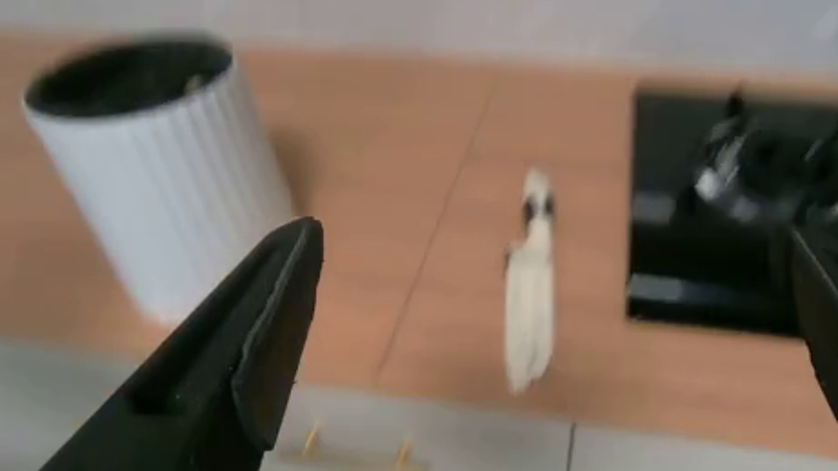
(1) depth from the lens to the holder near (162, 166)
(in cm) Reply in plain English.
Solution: From the lens, the holder near (162, 166) is about 41.7 cm away.
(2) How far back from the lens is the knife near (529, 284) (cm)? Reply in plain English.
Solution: Seen from the camera, the knife near (529, 284) lies at a depth of 53.2 cm.
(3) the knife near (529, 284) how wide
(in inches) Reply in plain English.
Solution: To fit around the knife near (529, 284), the fingers should spread 1.8 in.
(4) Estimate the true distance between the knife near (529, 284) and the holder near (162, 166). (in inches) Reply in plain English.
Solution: Taking depth into account, the knife near (529, 284) and the holder near (162, 166) are 11.8 in apart.
